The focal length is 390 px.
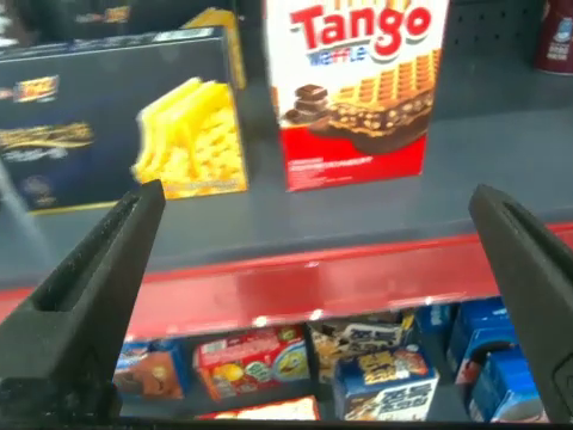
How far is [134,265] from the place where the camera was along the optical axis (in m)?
0.098

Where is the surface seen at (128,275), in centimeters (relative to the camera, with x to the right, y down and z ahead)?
(-3.8, 1.5, 9.5)

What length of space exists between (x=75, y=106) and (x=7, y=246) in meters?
0.112

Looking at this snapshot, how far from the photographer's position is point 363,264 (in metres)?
0.235

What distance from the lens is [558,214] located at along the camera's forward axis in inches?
9.68

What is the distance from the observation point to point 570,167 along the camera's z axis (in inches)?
11.04

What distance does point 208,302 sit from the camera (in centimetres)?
23.4

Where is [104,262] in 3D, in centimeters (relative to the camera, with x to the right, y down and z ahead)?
(-4.0, 1.0, 8.6)

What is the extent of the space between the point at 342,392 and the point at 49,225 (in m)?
0.351

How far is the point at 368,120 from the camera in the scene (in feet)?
0.821

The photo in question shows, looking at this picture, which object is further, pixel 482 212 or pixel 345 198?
pixel 345 198

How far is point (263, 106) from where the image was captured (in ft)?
1.264

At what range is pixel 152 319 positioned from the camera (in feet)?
0.772

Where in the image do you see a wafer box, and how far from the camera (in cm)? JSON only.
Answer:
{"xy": [357, 88], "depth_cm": 23.7}

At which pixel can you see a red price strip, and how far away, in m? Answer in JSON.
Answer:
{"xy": [297, 287], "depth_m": 0.235}

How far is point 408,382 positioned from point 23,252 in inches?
15.53

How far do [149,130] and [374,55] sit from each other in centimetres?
14.4

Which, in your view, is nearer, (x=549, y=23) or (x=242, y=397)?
(x=549, y=23)

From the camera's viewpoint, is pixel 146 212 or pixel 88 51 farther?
pixel 88 51
